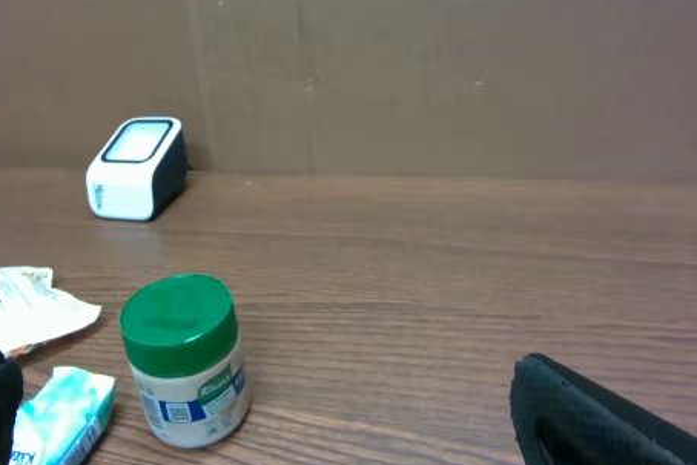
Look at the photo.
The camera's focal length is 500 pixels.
Input: If someone behind the camera can't find the green-lidded jar at <178, 321>, should I say check to the left or right of the packet at <62, 419>?
Output: right
Input: If the image were spun half a turn in its own plane, would the green-lidded jar at <178, 321> lie to the right or left of the packet at <62, 419>?
Output: left
